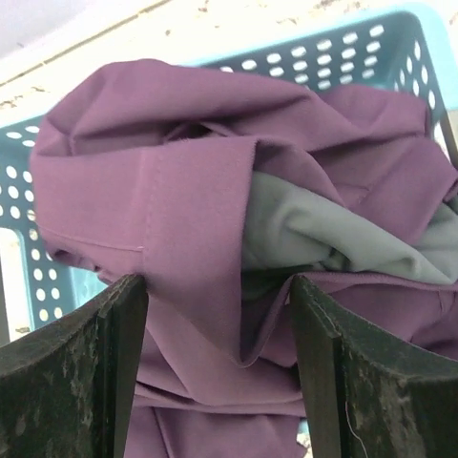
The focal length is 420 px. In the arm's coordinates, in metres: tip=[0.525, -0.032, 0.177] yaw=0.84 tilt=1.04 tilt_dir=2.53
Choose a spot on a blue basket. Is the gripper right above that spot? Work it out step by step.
Blue basket: pixel (397, 39)
Spot straight below the gripper: (216, 284)
Offset right in the picture: about 0.087 m
Offset up in the picture: about 0.145 m
Picture right, in the arm's axes = (cos(yaw), sin(yaw)) = (cos(0.84), sin(0.84)) = (0.667, 0.745)
Picture up, in the arm's axes = (-sin(yaw), cos(yaw)) = (-0.745, 0.667)
Move = offset right * picture right + offset up * picture up = 0.087 * (0.667, 0.745) + 0.145 * (-0.745, 0.667) = (-0.050, 0.162) m
Target = tip + move = (0.525, -0.032) + (-0.050, 0.162) = (0.475, 0.130) m
Length of the move = sqrt((-0.050)^2 + 0.162^2) = 0.170 m
Lined up (within 0.02 m)? 0.170 >= 0.02, so no
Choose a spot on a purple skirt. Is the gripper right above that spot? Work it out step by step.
Purple skirt: pixel (150, 182)
Spot straight below the gripper: (216, 284)
Offset right in the picture: about -0.025 m
Offset up in the picture: about 0.038 m
Picture right, in the arm's axes = (cos(yaw), sin(yaw)) = (cos(0.84), sin(0.84)) = (0.667, 0.745)
Picture up, in the arm's axes = (-sin(yaw), cos(yaw)) = (-0.745, 0.667)
Move = offset right * picture right + offset up * picture up = -0.025 * (0.667, 0.745) + 0.038 * (-0.745, 0.667) = (-0.045, 0.007) m
Target = tip + move = (0.525, -0.032) + (-0.045, 0.007) = (0.480, -0.025) m
Length of the move = sqrt((-0.045)^2 + 0.007^2) = 0.046 m
Lined up (within 0.02 m)? 0.046 >= 0.02, so no
